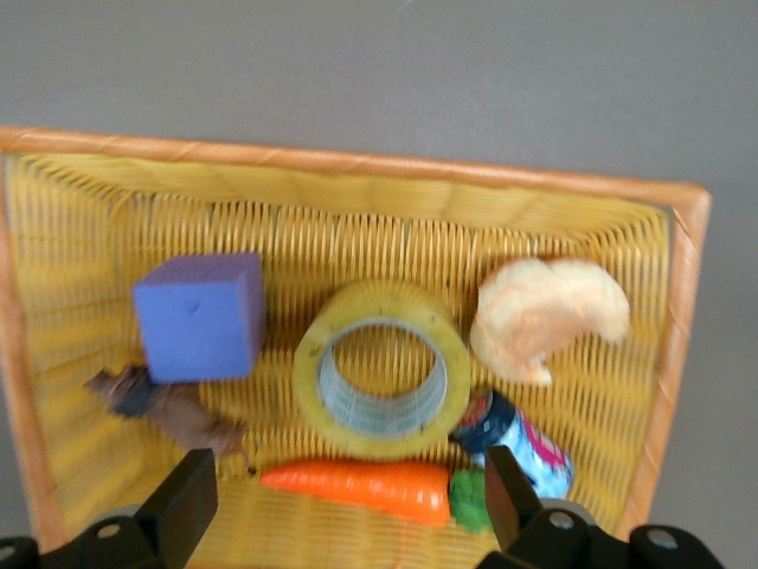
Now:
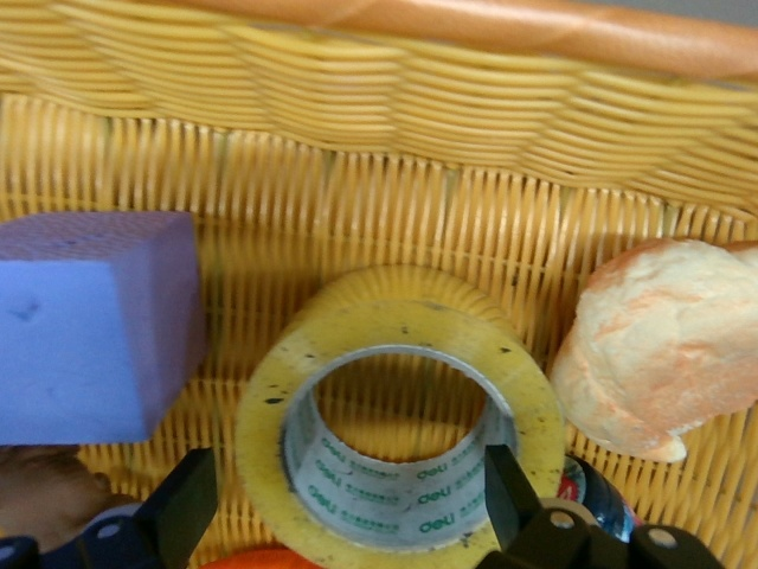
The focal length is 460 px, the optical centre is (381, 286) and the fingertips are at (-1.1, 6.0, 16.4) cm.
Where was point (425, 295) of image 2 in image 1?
[392, 293]
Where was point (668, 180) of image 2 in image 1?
[524, 223]
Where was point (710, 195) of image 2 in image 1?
[550, 230]
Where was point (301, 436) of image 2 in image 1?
[327, 378]
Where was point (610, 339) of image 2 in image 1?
[491, 312]
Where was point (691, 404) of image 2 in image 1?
[535, 345]
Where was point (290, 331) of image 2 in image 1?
[320, 315]
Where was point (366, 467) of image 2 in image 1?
[366, 398]
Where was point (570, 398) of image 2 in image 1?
[478, 347]
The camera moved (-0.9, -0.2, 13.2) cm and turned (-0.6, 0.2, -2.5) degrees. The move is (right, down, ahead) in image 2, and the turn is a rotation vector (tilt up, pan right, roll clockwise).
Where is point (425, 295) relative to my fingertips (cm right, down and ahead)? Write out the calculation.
Match in image 1: (392, 293)
Lens distortion: small
With the camera's turn undone = (392, 293) rotated by (0.6, -0.2, 2.5) degrees = (390, 289)
Shift in x = 390 − 425 = -35 px
Pixels from centre = 390 − 381 = 9 px
Depth = (focal length × move right − pixels from centre × move ahead) / shift = (460 × (-0.9) − 9 × 13.2) / (-35) = (-414 − 118.8) / (-35) = -532.8 / (-35) = 15.2 cm
Right of the camera = (x − centre x) × depth / focal length = (425 − 381) × 15.2 / 460 = 1.5 cm
Down from the camera = (y − centre y) × depth / focal length = (295 − 286) × 15.2 / 460 = 0.3 cm
Offset = (right, down, depth) − fingertips = (1.5, 0.3, 15.2) − (-1.1, 6.0, 16.4) = (2.6, -5.7, -1.2) cm
If I closed now, would that point be between the fingertips? no
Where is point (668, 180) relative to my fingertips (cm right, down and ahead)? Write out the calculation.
Match in image 1: (524, 223)
Lens distortion: small
With the camera's turn undone = (524, 223) rotated by (0.6, -0.2, 2.5) degrees = (525, 224)
Shift in x = 525 − 668 = -143 px
Pixels from centre = 525 − 381 = 144 px
Depth = (focal length × move right − pixels from centre × move ahead) / shift = (460 × (-0.9) − 144 × 13.2) / (-143) = (-414 − 1900.8) / (-143) = -2314.8 / (-143) = 16.2 cm
Right of the camera = (x − centre x) × depth / focal length = (668 − 381) × 16.2 / 460 = 10.1 cm
Down from the camera = (y − centre y) × depth / focal length = (180 − 286) × 16.2 / 460 = -3.7 cm
Offset = (right, down, depth) − fingertips = (10.1, -3.7, 16.2) − (-1.1, 6.0, 16.4) = (11.2, -9.7, -0.2) cm
If I closed now, would that point be between the fingertips? no
